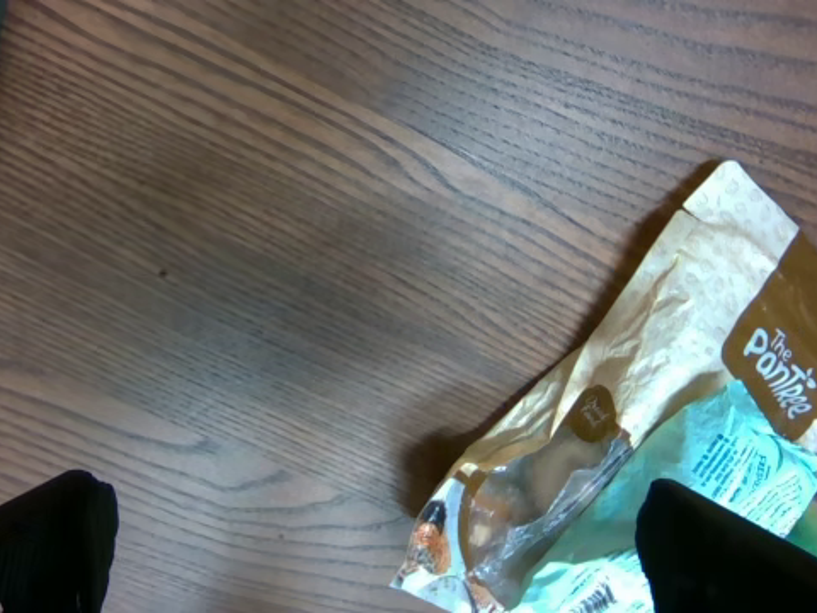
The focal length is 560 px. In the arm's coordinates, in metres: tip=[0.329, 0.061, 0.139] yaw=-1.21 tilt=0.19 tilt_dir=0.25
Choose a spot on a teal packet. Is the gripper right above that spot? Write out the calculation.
Teal packet: at (715, 450)
Spot straight below the gripper: (361, 297)
Error right in the picture ≈ 0.128 m
Error up in the picture ≈ -0.043 m
Picture right, in the arm's axes = (cos(yaw), sin(yaw)) = (cos(-1.21), sin(-1.21)) = (0.353, -0.936)
Picture up, in the arm's axes = (-sin(yaw), cos(yaw)) = (0.936, 0.353)
Move = error right × picture right + error up × picture up = 0.128 × (0.353, -0.936) + (-0.043) × (0.936, 0.353) = (0.005, -0.135) m
New position = tip + move = (0.329, 0.061) + (0.005, -0.135) = (0.334, -0.074) m
Distance to move = √(0.005² + (-0.135)²) = 0.135 m
Lined up (within 0.02 m)? 0.135 ≥ 0.02, so no
